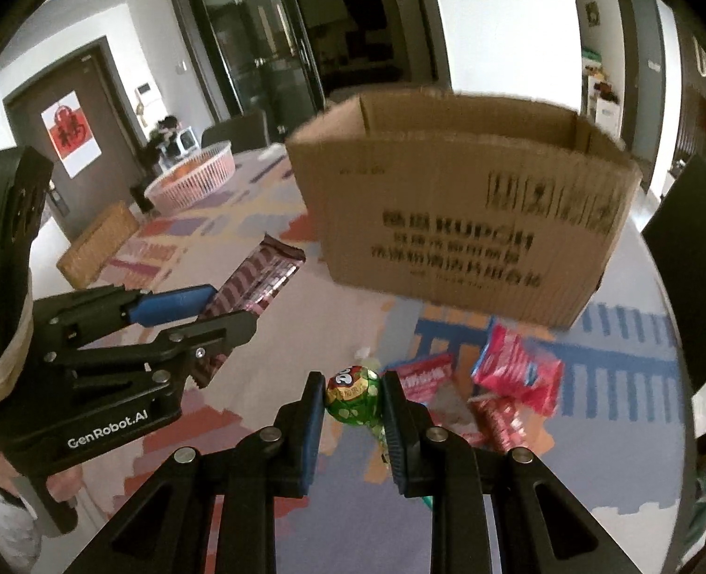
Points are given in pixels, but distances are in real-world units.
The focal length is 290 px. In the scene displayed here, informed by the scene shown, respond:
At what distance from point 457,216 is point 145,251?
23.16 inches

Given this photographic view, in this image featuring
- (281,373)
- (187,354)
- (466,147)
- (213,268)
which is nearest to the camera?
(187,354)

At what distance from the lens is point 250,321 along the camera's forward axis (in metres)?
0.137

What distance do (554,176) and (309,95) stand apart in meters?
1.707

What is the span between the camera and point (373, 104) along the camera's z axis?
262mm

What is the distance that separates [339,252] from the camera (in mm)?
248

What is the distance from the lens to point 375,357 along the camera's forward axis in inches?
8.80

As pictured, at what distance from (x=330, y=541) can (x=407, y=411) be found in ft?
0.439

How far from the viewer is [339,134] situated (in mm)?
242

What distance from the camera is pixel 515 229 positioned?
15.4 centimetres

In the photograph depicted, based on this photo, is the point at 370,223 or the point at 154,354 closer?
the point at 154,354

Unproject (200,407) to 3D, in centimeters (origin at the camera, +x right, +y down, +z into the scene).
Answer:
(-13.9, 10.8, 22.0)

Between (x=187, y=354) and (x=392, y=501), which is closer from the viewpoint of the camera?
(x=187, y=354)

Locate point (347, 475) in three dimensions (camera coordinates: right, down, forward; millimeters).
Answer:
(-4, 126, 164)

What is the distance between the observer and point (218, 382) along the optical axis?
0.773ft

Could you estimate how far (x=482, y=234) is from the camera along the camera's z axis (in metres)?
0.169

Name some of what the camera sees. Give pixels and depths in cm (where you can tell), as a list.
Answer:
- round green-wrapped lollipop [352,394]: 10.5 cm
- woven mat [98,244]
- box [461,223]: 17.2 cm

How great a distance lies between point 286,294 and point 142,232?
548 mm
